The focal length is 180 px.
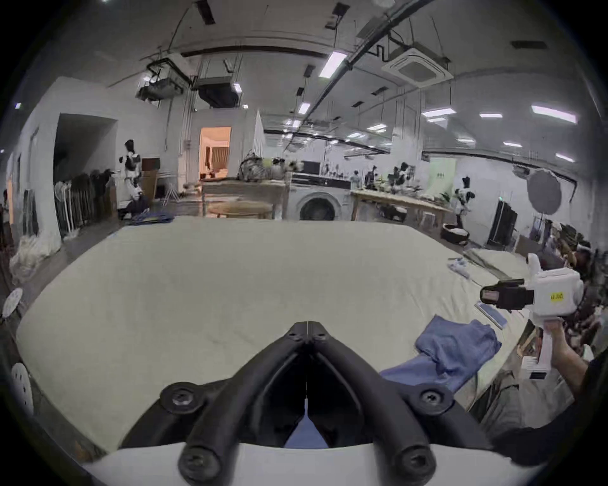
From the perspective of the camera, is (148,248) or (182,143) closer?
(148,248)

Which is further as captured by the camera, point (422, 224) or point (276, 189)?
point (422, 224)

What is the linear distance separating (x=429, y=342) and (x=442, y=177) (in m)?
5.60

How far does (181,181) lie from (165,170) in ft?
2.34

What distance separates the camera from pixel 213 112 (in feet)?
15.36

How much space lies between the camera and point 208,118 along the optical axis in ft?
15.51

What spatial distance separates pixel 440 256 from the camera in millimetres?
818

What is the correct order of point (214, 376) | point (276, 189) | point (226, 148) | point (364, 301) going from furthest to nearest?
1. point (226, 148)
2. point (276, 189)
3. point (364, 301)
4. point (214, 376)

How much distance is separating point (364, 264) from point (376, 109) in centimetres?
874.0

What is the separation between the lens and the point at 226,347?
0.928 feet

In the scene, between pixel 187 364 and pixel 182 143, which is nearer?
pixel 187 364

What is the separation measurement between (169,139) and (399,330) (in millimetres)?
6866

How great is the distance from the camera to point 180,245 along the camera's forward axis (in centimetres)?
60.2

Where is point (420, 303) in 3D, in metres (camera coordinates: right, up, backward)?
(0.353, -0.182, -0.459)

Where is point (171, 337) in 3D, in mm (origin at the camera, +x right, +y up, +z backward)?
(-264, -187, -264)

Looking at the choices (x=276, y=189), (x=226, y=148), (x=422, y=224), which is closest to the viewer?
(x=276, y=189)

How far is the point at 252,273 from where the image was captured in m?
0.52

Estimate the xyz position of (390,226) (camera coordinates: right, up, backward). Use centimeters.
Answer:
(64.6, 12.7, -125.2)

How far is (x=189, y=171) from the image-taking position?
17.085ft

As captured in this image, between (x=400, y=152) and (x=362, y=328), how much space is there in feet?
24.02

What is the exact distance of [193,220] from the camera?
916 mm

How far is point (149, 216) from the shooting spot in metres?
0.78

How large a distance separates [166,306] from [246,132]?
6.56 meters
